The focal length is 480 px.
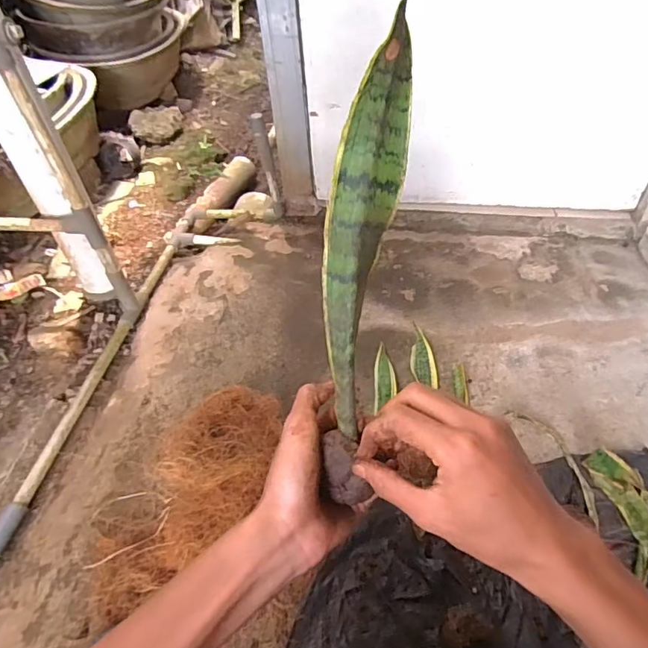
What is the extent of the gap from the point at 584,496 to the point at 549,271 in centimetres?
56.2

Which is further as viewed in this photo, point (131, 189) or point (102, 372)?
point (131, 189)

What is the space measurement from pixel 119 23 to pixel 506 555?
179.3 centimetres

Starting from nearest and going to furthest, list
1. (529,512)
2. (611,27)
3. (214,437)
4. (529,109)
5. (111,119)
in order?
(529,512), (214,437), (611,27), (529,109), (111,119)

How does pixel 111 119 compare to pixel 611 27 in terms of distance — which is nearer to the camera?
pixel 611 27

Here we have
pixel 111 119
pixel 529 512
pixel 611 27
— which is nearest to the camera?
pixel 529 512

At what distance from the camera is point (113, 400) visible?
93.2cm

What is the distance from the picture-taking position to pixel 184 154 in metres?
1.527

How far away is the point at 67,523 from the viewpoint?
2.610 ft

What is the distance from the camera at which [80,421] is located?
0.901 m

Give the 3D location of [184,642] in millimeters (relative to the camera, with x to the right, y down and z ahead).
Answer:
(-73, 170, 269)

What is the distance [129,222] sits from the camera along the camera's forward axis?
133.4 centimetres

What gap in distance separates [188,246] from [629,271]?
1089 millimetres

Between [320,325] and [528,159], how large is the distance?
662 millimetres

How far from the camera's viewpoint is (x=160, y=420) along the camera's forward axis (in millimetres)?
898

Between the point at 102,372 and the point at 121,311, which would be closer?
the point at 102,372

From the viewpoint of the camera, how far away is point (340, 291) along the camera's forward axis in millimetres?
309

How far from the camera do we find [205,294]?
1.117 metres

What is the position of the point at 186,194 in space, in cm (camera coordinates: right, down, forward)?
(-39.1, -37.5, 142.4)

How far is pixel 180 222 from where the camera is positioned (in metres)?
1.313

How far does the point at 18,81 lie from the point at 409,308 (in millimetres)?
771

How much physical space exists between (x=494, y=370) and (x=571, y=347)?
0.590ft

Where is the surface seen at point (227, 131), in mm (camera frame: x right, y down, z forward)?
(-346, -706, 1795)
